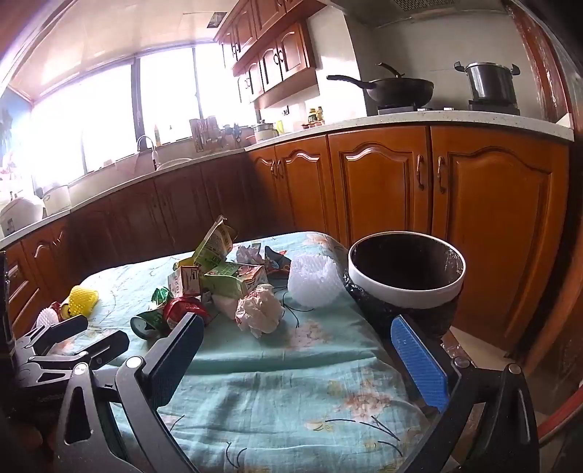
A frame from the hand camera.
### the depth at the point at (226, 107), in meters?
2.025 m

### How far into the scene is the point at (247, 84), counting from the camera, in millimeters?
1731 mm

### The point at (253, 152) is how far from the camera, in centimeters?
151.8 cm

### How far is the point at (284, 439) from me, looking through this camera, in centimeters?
14.6 cm

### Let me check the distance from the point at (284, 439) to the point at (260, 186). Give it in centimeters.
161.5 cm

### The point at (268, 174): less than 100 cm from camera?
no

